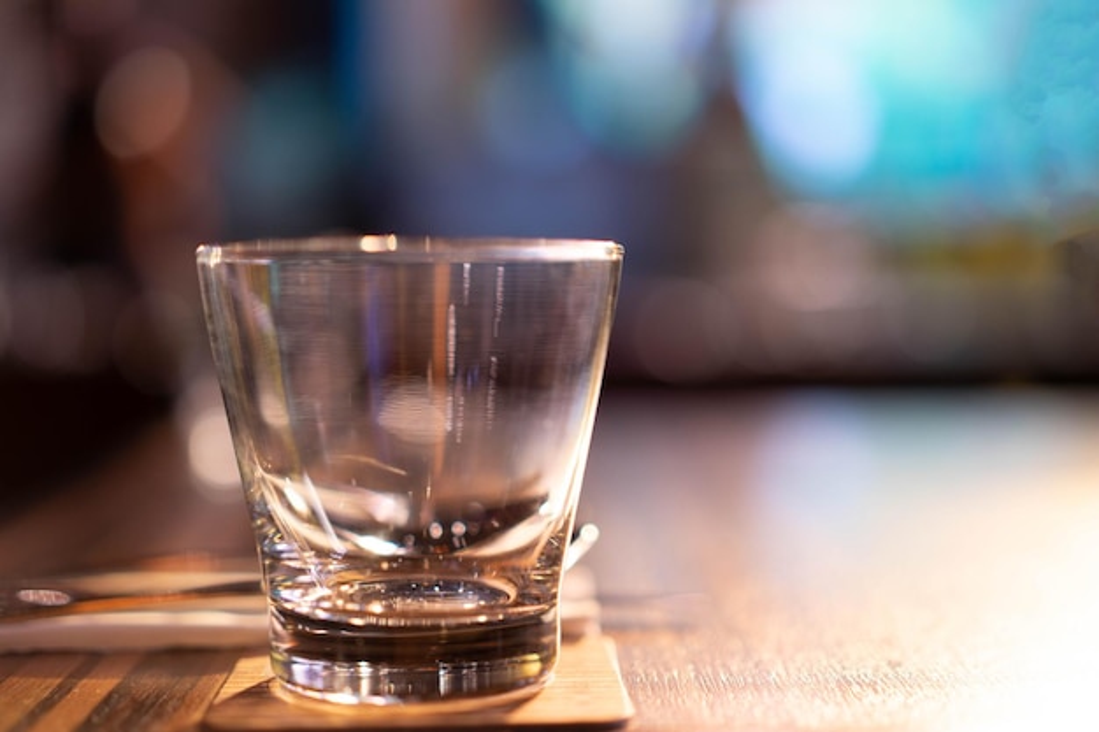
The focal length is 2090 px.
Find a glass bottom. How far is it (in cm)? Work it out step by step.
Position in the image: (413, 660)
Opposite edges: (272, 660), (553, 664)
Apparent span = √((553 − 272)² + (664 − 660)²) = 281 px
Physical span ≈ 5.7 cm
Depth = focal length × physical span / apparent span = 2090 × 5.7 / 281 = 42.4 cm
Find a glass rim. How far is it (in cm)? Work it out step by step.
Position in the image: (409, 248)
Opposite edges: (195, 251), (624, 248)
Apparent span = √((624 − 195)² + (251 − 248)²) = 429 px
Physical span ≈ 8.7 cm
Depth = focal length × physical span / apparent span = 2090 × 8.7 / 429 = 42.4 cm
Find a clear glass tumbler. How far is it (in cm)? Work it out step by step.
Position in the image: (411, 450)
Opposite edges: (404, 239), (418, 703)
Apparent span = √((418 − 404)² + (703 − 239)²) = 464 px
Physical span ≈ 9.4 cm
Depth = focal length × physical span / apparent span = 2090 × 9.4 / 464 = 42.3 cm
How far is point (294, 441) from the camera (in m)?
0.422
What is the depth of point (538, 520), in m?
0.430
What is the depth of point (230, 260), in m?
0.419
